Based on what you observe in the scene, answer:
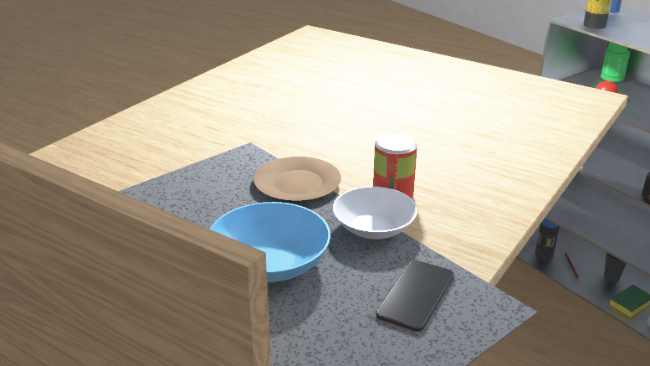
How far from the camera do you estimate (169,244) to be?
1.716 ft

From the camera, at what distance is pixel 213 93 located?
5.579 feet

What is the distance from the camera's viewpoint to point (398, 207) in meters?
1.233

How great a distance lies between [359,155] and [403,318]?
500 mm

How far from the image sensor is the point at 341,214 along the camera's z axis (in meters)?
1.211

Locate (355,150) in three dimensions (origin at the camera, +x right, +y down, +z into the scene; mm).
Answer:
(61, -66, 1456)

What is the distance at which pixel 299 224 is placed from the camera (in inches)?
46.27

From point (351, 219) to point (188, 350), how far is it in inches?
26.54

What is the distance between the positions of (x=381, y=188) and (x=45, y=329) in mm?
673

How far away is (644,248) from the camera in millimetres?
2070

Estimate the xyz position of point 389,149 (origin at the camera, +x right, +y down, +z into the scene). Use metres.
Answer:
(0.110, -0.057, 1.225)

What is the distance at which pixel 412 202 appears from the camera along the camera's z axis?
3.968 feet

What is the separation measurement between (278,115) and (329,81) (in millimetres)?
226

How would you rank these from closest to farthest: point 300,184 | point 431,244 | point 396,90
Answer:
point 431,244
point 300,184
point 396,90

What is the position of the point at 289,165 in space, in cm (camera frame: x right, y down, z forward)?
(-6.9, -3.4, 137.8)

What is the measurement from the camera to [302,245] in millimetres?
1153

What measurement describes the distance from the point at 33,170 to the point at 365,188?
2.382ft

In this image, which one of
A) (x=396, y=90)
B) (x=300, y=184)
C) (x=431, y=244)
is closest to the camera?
(x=431, y=244)

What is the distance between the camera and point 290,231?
1177 mm

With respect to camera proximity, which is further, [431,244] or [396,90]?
[396,90]

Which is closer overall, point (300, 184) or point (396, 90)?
point (300, 184)

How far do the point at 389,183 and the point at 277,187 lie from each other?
0.210 m
